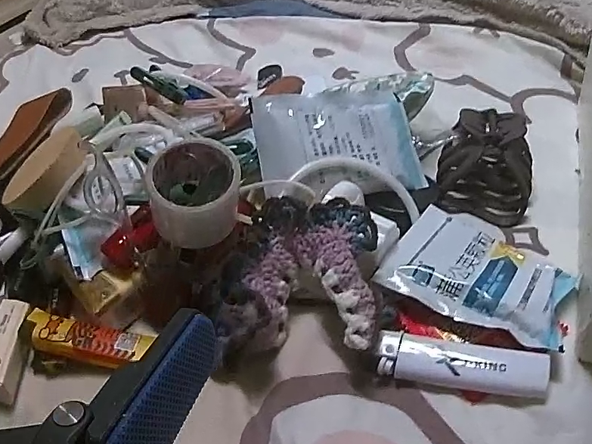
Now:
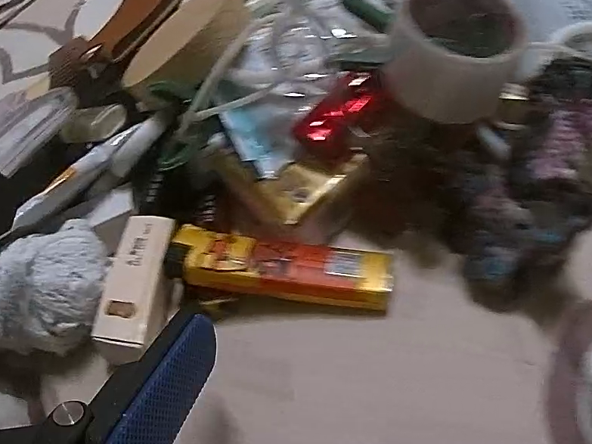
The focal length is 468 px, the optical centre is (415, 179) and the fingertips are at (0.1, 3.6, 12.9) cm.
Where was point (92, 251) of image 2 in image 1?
out of view
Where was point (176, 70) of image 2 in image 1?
[31, 198]
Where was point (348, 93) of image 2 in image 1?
[131, 224]
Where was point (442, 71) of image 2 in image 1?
[173, 215]
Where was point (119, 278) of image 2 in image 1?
out of view
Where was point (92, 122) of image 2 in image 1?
out of view
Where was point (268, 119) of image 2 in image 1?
[90, 236]
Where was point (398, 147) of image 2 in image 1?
[161, 263]
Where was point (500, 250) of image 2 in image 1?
[220, 340]
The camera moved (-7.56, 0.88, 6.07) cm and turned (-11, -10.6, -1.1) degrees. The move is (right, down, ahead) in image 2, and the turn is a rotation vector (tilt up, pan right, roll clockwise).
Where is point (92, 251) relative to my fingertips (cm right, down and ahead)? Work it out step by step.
In image 1: out of view, so can't triangulate
Estimated depth ≈ 13.0 cm
Right of the camera ≈ -11.0 cm
Down from the camera ≈ 2.5 cm
From the fingertips = (right, down, depth) - fingertips = (-11.0, 2.5, 13.0) - (0.1, 3.6, 12.9) = (-11.1, -1.1, 0.1) cm
Would the fingertips close on that exact spot? no
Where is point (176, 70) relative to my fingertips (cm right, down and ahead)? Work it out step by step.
In image 1: (31, 198)
Lens distortion: too large to triangulate
Estimated depth ≈ 16.0 cm
Right of the camera ≈ -9.2 cm
Down from the camera ≈ -4.2 cm
From the fingertips = (right, down, depth) - fingertips = (-9.2, -4.2, 16.0) - (0.1, 3.6, 12.9) = (-9.3, -7.8, 3.1) cm
Would the fingertips close on that exact spot? no
